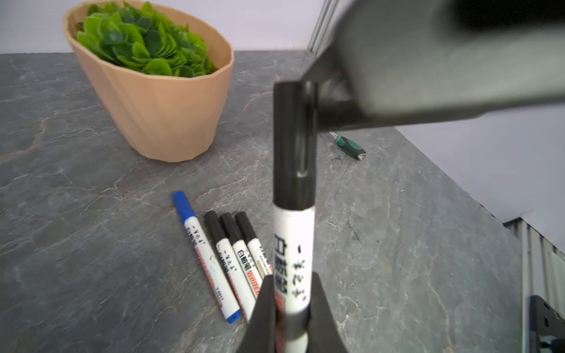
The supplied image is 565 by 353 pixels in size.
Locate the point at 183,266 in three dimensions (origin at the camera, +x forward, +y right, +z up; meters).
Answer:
(0.197, -0.102, -0.086)

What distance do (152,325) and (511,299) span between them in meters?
0.499

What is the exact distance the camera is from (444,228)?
36.1 cm

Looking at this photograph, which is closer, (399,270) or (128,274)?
(128,274)

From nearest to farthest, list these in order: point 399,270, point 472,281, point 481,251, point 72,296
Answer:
point 72,296, point 399,270, point 472,281, point 481,251

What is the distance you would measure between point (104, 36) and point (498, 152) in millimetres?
701

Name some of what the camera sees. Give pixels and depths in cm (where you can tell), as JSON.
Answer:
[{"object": "printed label", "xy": [293, 244], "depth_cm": 5.8}, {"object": "blue cap", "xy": [184, 205], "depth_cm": 21.9}, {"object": "short black cylindrical plastic cap", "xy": [293, 143]}, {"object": "grey marbled worktop", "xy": [91, 229], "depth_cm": 19.0}]

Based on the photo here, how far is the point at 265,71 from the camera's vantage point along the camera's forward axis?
0.466m

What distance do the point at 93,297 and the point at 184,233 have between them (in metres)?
0.079

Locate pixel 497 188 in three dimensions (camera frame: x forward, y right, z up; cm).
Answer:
(48.0, 50.9, -3.4)

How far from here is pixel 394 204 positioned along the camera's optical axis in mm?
352

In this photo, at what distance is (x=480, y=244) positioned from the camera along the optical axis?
370 mm

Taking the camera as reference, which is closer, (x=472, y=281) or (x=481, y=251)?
(x=472, y=281)

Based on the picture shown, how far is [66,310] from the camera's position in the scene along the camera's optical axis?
0.509 feet

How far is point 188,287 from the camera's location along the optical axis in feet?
0.620

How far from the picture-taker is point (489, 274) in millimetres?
332

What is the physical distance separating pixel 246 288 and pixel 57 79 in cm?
36.0

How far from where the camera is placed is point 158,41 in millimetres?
187
